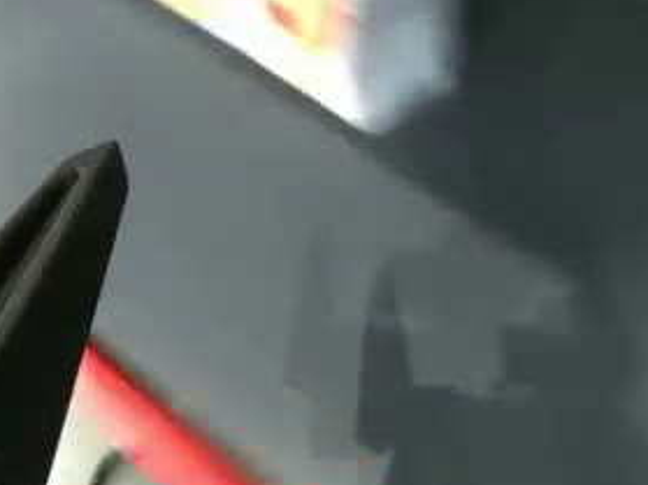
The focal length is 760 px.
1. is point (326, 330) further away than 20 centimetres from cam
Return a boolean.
true
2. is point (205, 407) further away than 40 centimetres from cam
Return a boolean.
false
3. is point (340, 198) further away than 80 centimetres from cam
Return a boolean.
false
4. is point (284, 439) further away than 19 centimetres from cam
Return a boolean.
true
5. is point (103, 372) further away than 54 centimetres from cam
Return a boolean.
false
